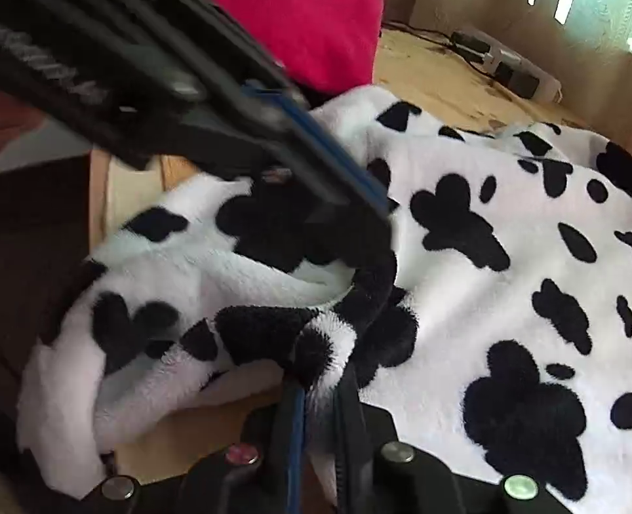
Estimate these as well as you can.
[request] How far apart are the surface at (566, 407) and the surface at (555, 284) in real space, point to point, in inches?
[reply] Roughly 3.5 inches.
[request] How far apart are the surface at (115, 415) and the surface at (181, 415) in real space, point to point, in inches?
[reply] Roughly 1.1 inches.
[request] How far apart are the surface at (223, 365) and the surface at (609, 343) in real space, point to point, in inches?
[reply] Roughly 8.6 inches.
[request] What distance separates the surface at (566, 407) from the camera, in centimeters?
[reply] Close to 15.6 centimeters.
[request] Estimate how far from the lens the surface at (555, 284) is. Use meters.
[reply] Roughly 0.218 meters from the viewpoint.
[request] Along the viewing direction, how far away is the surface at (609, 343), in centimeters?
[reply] 19.2 centimeters from the camera.
